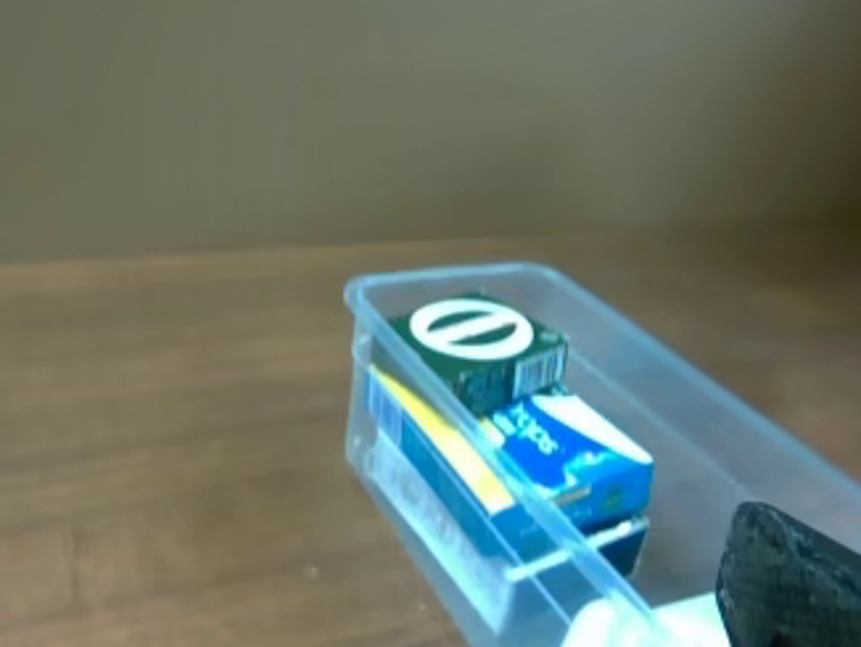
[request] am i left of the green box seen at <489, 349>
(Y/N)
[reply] Y
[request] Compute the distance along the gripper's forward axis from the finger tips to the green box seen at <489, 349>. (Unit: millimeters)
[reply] 250 mm
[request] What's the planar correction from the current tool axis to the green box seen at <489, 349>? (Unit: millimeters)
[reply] 78 mm right and 138 mm down
